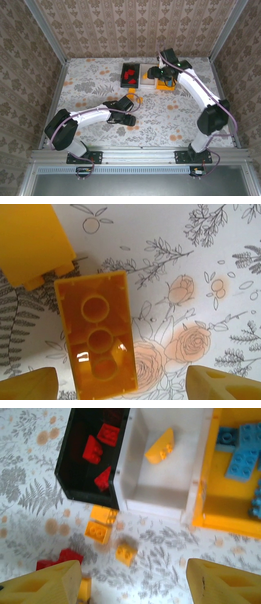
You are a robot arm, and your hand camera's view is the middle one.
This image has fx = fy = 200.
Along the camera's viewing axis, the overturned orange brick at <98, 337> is 10.0 cm out.
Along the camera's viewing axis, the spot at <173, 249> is 12.0 cm out.
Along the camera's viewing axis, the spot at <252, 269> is 14.1 cm out.
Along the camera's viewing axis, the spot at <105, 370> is 10.4 cm out.
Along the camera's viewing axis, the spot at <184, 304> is 13.1 cm out.
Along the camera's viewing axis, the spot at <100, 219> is 10.5 cm out.
